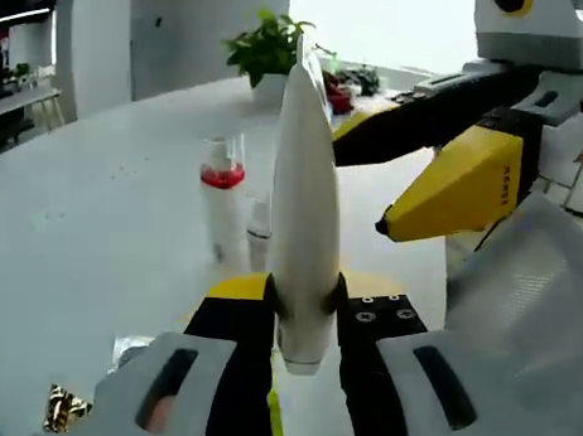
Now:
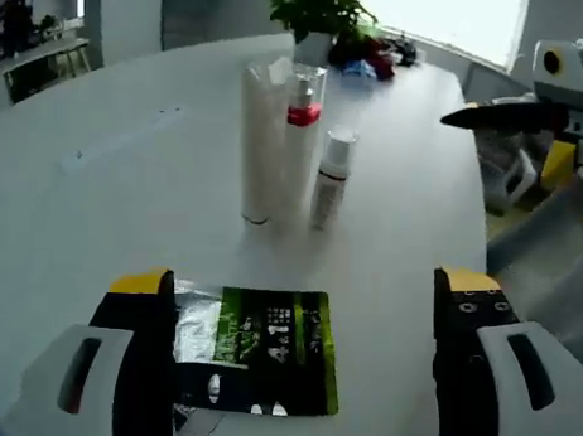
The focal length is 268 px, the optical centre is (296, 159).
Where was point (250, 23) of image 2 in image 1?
[214, 66]
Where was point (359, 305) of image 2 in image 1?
hidden
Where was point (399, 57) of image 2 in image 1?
[359, 88]
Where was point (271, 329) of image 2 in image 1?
hidden
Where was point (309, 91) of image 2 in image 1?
[229, 154]
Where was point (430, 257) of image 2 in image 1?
hidden
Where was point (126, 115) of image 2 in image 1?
[91, 173]
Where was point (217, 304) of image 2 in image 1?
hidden
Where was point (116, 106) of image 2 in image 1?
[82, 164]
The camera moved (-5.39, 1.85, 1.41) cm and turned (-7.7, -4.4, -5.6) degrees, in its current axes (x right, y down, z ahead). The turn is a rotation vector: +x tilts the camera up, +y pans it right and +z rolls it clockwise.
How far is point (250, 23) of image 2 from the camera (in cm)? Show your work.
Match in image 1: (214, 66)
Lens distortion: too large to triangulate
Depth by eye ≈ 238.2 cm
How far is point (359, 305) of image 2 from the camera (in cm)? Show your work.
Match in image 1: hidden, so can't triangulate
Depth by eye ≈ 21.7 cm
